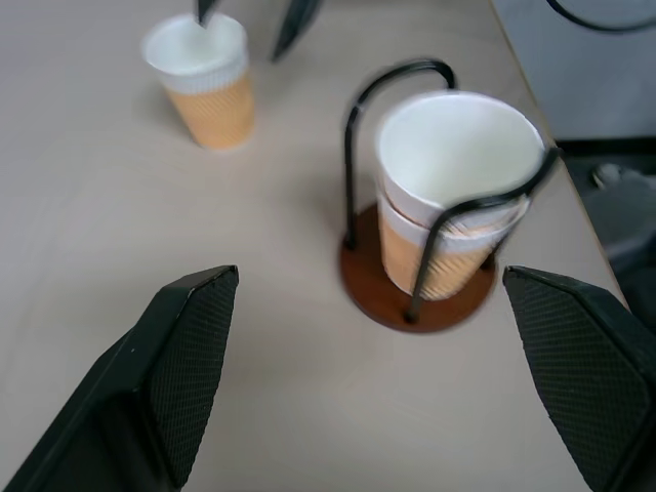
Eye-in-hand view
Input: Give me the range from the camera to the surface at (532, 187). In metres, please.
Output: 0.162
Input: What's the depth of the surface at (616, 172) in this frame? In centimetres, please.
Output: 116.5
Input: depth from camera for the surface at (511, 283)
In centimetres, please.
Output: 10.2
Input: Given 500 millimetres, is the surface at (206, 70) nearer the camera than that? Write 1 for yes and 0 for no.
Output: 1
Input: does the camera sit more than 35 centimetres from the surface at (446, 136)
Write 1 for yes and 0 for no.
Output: 0
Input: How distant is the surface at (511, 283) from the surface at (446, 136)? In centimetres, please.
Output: 13.2
